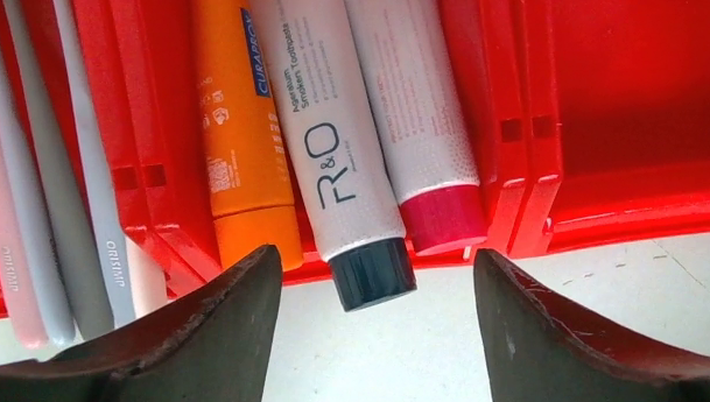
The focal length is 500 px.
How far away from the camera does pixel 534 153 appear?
0.15 m

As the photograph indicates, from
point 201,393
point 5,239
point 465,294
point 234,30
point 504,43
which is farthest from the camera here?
point 465,294

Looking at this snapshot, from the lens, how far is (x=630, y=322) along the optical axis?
0.24 metres

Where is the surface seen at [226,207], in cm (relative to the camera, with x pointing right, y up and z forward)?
(-4.2, -0.2, 16.9)

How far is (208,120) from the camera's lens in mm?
172

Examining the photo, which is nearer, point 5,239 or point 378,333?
point 5,239

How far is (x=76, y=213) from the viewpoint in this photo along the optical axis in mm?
198

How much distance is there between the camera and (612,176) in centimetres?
21.7

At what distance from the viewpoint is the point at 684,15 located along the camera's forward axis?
212 millimetres

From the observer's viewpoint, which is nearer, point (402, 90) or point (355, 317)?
point (402, 90)

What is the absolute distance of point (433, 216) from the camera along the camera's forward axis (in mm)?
169

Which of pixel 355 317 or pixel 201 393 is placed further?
pixel 355 317

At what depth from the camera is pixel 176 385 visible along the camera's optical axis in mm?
79

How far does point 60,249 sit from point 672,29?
270 mm

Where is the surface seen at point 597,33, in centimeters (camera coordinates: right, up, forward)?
(10.8, 7.4, 21.6)

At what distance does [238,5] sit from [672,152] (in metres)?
0.20

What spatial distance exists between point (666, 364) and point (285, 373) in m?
0.21

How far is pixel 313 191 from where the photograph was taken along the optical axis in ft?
0.56

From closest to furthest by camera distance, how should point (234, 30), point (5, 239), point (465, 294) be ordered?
point (234, 30), point (5, 239), point (465, 294)

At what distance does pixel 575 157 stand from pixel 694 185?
0.161 feet

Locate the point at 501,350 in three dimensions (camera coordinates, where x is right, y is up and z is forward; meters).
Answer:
(0.034, -0.035, 0.115)

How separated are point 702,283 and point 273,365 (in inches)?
8.46

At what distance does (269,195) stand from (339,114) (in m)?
0.04
